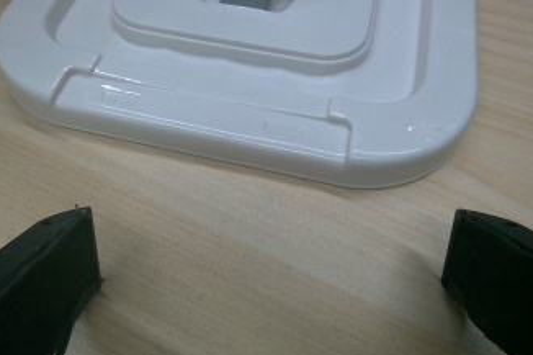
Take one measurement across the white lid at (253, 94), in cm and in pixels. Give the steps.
True size ≈ 15.0 cm
Edges: (15, 94), (476, 94)
Size in pixels = 476 - 15 = 461 px
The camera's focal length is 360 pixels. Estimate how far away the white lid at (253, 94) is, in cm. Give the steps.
Depth = focal length · true size / size in pixels = 360 · 15.0 / 461 = 11.7 cm
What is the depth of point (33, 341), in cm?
6.1
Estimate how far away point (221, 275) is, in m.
0.10
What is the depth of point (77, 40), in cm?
13.1
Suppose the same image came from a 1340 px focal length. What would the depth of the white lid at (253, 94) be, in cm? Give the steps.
Depth = focal length · true size / size in pixels = 1340 · 15.0 / 461 = 43.6 cm
